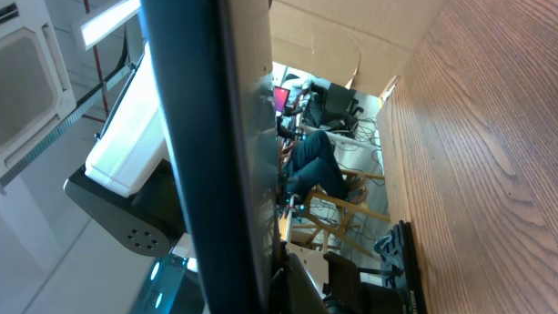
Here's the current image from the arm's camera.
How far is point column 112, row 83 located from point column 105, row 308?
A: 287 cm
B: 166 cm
A
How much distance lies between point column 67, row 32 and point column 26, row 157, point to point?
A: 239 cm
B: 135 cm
B
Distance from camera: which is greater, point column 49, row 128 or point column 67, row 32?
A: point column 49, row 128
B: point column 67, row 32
B
